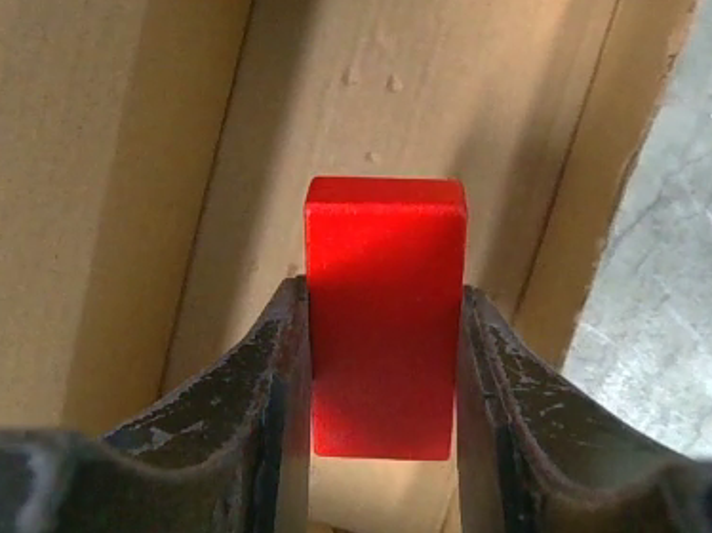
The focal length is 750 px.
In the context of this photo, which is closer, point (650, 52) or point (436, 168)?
point (650, 52)

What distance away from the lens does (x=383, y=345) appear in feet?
0.46

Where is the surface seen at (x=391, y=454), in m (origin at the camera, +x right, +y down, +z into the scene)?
(0.007, 0.037, 0.152)

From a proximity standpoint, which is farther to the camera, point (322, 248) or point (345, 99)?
point (345, 99)

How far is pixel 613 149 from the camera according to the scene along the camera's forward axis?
15.0 centimetres

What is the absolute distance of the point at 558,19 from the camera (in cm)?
17.8

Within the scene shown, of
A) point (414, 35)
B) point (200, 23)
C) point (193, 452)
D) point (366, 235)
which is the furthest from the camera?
point (414, 35)

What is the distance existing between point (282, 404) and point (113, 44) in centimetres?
7.6

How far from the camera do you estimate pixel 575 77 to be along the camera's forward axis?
0.18 metres

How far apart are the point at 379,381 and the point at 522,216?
7.2 cm

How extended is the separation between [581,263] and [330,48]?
8.4 centimetres

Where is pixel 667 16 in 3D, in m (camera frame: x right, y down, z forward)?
(0.061, -0.049, 0.139)

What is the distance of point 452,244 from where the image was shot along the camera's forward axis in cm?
12.9

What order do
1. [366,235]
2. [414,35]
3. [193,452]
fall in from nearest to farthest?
[193,452] < [366,235] < [414,35]

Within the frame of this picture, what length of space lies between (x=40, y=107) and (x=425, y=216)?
0.233ft

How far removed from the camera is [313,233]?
12.9 cm

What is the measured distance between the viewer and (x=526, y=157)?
0.19 metres

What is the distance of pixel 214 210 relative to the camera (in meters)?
0.20

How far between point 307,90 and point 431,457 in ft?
0.32

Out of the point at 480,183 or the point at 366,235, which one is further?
the point at 480,183

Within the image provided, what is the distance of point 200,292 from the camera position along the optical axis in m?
0.21

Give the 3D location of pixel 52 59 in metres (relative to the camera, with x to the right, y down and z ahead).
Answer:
(-0.053, -0.036, 0.131)

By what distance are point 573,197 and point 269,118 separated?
0.08 m
